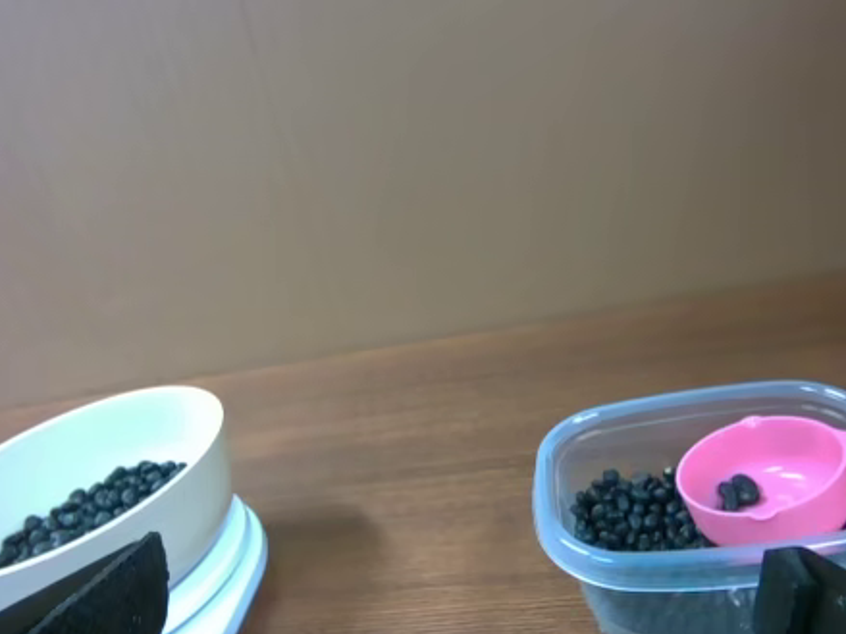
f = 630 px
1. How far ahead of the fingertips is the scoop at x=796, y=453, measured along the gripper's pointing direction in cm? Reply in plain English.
In the pointing direction, the distance still to close between the jaws and the scoop at x=796, y=453 is 18.2 centimeters.
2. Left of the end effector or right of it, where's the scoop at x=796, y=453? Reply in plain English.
To center on the scoop at x=796, y=453, the arm must translate right.
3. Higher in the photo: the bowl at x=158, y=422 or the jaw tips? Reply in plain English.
The bowl at x=158, y=422 is higher in the photo.
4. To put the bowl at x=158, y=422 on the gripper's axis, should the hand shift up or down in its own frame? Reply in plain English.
In the end effector's frame, the vertical direction toward the bowl at x=158, y=422 is down.
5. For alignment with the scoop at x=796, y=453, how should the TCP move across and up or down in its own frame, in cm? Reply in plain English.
The sideways and vertical offset from the gripper's axis to the scoop at x=796, y=453 is 15.6 centimeters to the right and 10.1 centimeters down.
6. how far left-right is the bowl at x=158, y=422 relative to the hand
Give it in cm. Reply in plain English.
Laterally, the bowl at x=158, y=422 lies away from the gripper tips by 20.8 centimeters to the left.
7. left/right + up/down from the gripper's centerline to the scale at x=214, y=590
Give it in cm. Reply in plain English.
The lateral and vertical move bringing the gripper in line with the scale at x=214, y=590 is 13.8 centimeters to the left and 18.5 centimeters down.
